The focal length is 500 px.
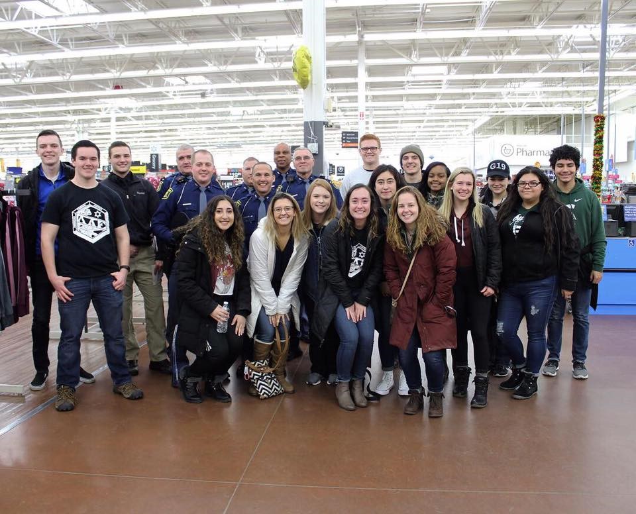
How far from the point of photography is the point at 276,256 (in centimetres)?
330

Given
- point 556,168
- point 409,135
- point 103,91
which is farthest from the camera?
point 409,135

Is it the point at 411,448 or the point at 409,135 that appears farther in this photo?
the point at 409,135

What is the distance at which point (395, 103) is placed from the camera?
20.7 m

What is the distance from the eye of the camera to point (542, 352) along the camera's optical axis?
3092mm

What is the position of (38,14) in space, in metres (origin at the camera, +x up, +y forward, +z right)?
(5.23, 10.82, -6.03)

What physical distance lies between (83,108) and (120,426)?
2051cm

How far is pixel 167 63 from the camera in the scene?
14516 millimetres

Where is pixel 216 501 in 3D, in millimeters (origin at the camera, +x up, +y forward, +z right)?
(-1028, 2109, -424)

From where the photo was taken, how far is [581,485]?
221 cm

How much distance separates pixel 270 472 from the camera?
2.33 meters

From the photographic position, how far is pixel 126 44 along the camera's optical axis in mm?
12422

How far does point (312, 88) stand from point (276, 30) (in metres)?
7.32

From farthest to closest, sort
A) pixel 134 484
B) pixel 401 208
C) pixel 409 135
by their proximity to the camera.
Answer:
pixel 409 135 → pixel 401 208 → pixel 134 484

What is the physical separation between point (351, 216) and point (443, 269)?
645mm

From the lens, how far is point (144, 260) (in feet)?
11.8

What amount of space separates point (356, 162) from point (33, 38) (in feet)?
57.7

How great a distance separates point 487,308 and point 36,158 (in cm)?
4206

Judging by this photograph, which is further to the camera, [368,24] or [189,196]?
[368,24]

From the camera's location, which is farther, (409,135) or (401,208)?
(409,135)

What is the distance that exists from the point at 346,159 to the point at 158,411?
99.6 feet

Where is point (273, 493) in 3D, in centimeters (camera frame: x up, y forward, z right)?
(-102, 216, -19)

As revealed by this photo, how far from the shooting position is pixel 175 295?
338 centimetres
